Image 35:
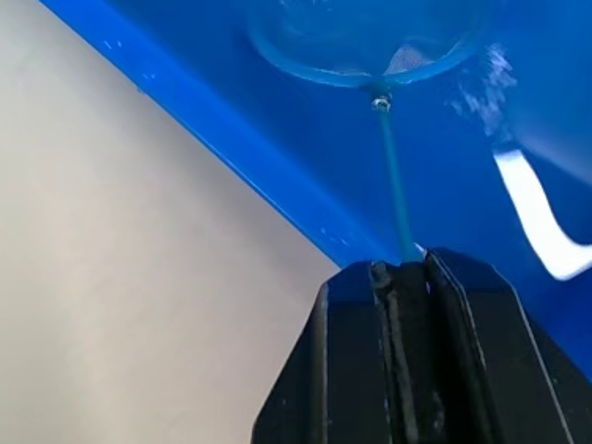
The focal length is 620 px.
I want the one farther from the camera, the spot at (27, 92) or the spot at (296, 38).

The spot at (27, 92).

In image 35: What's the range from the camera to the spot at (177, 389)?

18.8 cm.

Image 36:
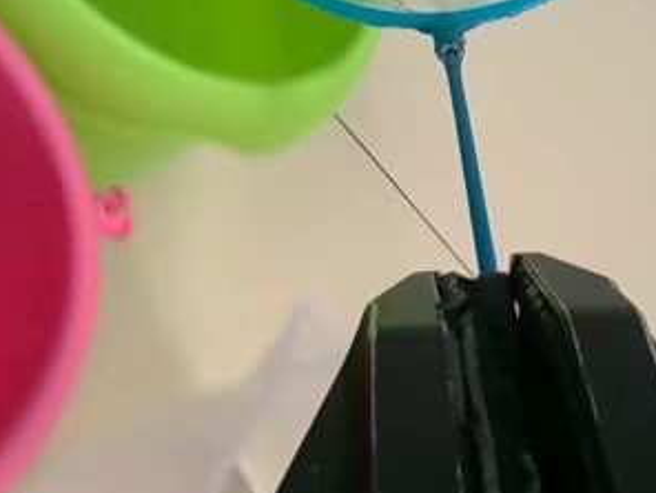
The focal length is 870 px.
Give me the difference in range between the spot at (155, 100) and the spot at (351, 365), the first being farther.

10.4 cm.

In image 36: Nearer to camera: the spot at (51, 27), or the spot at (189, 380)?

The spot at (51, 27).

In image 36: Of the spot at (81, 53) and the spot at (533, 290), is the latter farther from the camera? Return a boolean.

False

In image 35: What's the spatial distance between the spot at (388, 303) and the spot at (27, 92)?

17.5 cm.

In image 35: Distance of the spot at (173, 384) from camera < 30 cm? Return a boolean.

True

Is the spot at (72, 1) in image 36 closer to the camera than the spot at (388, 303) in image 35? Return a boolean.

False

